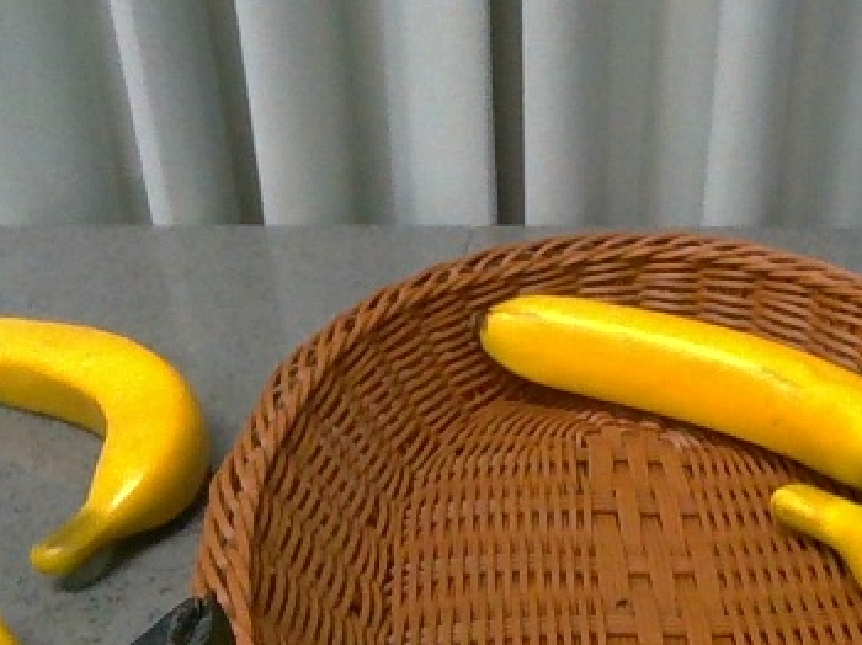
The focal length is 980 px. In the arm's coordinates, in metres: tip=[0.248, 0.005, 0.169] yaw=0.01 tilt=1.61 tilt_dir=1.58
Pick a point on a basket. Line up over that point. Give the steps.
Basket: pixel (525, 609)
Going straight down, the gripper lands: below the image
Gap right in the image ≈ -0.010 m
Gap up in the image ≈ 0.169 m
Image right, in the arm's axes = (cos(yaw), sin(yaw)) = (cos(0.01), sin(0.01)) = (1.000, 0.010)
Image up, in the arm's axes = (-sin(yaw), cos(yaw)) = (-0.010, 1.000)
Move = gap right × image right + gap up × image up = -0.010 × (1.000, 0.010) + 0.169 × (-0.010, 1.000) = (-0.012, 0.169) m
Goal = tip + move = (0.248, 0.005) + (-0.012, 0.169) = (0.236, 0.174) m
Length of the move = √((-0.012)² + 0.169²) = 0.169 m
Lined up to begin with (within 0.02 m)? 0.169 ≥ 0.02, so no
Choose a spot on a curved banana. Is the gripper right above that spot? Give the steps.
Curved banana: pixel (749, 387)
Going straight down, the gripper lands: below the image
Gap right in the image ≈ 0.074 m
Gap up in the image ≈ 0.247 m
Image right, in the arm's axes = (cos(yaw), sin(yaw)) = (cos(0.01), sin(0.01)) = (1.000, 0.010)
Image up, in the arm's axes = (-sin(yaw), cos(yaw)) = (-0.010, 1.000)
Move = gap right × image right + gap up × image up = 0.074 × (1.000, 0.010) + 0.247 × (-0.010, 1.000) = (0.072, 0.248) m
Goal = tip + move = (0.248, 0.005) + (0.072, 0.248) = (0.320, 0.253) m
Length of the move = √(0.072² + 0.248²) = 0.258 m
Lined up (within 0.02 m)? 0.258 ≥ 0.02, so no
